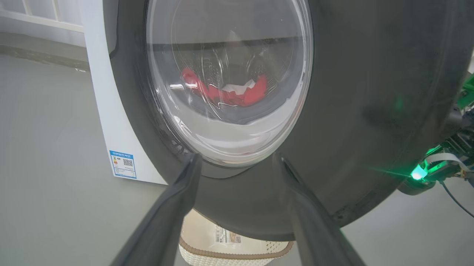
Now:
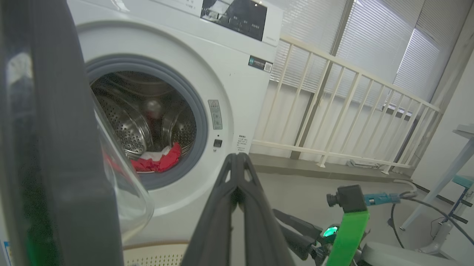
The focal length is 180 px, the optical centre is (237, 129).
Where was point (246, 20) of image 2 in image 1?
out of view
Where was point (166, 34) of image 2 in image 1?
out of view
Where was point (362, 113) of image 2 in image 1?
out of view
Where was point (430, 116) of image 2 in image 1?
out of view
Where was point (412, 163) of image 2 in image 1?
out of view
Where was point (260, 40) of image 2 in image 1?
out of view
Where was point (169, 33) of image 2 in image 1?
out of view
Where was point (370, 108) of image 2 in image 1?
out of view
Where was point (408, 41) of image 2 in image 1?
out of view
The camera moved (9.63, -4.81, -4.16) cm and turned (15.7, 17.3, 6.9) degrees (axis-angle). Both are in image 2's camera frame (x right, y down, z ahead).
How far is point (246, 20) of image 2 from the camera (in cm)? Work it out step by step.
Same point in image 1: out of view, so can't triangulate
Depth by eye ≈ 41.3 cm
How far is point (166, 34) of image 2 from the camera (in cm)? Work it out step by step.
Same point in image 1: out of view, so can't triangulate
Depth by eye ≈ 37.2 cm
